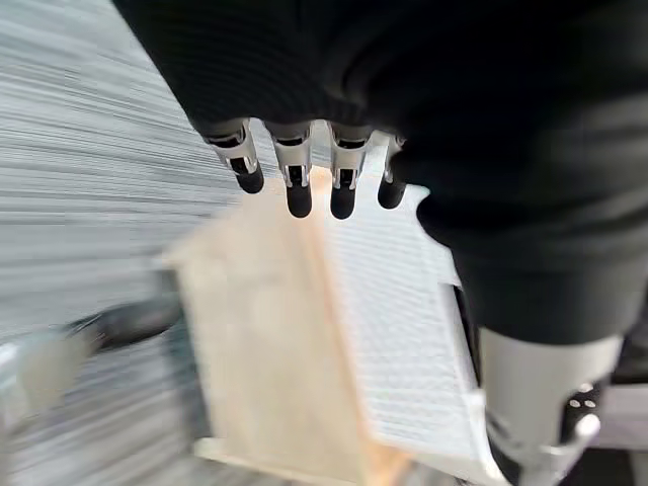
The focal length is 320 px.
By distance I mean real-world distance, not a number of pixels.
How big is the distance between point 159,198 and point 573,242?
2.429ft

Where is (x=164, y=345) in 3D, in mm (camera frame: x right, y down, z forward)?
(-317, 158, 599)

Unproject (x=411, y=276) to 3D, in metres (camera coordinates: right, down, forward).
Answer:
(0.087, 0.016, 0.345)

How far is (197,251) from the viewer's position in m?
0.578

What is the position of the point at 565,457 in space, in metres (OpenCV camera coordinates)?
(0.056, 0.046, 0.075)

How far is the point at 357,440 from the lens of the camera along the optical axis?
0.387 metres

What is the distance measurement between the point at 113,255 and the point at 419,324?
54.6cm

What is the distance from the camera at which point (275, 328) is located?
1.512ft

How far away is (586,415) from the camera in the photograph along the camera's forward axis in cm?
6.7

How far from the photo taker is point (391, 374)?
1.214ft

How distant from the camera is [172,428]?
57.9 cm

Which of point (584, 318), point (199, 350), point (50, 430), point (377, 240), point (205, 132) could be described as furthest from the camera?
point (199, 350)

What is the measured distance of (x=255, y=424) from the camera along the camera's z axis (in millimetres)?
509

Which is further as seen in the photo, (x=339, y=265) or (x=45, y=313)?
(x=45, y=313)

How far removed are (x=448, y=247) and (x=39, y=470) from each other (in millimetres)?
646

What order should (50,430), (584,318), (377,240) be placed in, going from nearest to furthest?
1. (584,318)
2. (377,240)
3. (50,430)

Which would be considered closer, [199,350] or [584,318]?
[584,318]

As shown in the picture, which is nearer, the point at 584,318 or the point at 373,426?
the point at 584,318

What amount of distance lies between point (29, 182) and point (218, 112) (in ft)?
2.055

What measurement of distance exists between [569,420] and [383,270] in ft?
0.982

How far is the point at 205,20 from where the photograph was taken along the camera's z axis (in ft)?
0.197

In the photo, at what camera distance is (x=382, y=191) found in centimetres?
17.0
